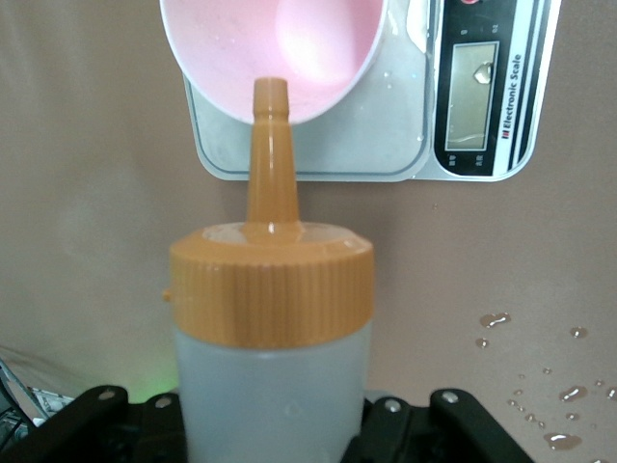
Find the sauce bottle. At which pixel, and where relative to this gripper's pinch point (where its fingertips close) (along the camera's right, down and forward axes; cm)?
(272, 386), offset (0.2, -2.6, -8.3)

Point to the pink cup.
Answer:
(319,48)

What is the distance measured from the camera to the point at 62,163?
1.100 ft

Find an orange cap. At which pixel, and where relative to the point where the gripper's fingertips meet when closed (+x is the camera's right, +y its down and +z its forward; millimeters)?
(272, 289), offset (3, -48, -86)

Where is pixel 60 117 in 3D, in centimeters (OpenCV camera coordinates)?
(-21.3, -9.9, 31.4)

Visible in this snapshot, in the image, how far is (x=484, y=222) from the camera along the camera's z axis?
24.4 centimetres

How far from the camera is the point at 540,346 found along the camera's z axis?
26.7 cm

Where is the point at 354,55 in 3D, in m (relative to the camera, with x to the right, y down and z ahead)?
(0.022, -0.092, 0.191)

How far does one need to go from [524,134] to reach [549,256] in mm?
89

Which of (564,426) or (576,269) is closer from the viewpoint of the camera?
(576,269)

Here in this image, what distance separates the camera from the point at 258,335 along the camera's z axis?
0.079 m

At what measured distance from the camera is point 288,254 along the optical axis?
3.24 inches

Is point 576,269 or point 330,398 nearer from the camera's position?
point 330,398

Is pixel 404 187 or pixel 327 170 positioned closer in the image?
pixel 327 170

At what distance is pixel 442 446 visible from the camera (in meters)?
0.094

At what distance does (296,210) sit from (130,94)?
238 mm

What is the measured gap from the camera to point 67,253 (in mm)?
383

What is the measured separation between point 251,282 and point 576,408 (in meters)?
0.317

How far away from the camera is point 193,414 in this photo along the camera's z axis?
8.7cm

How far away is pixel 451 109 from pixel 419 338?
0.177 metres
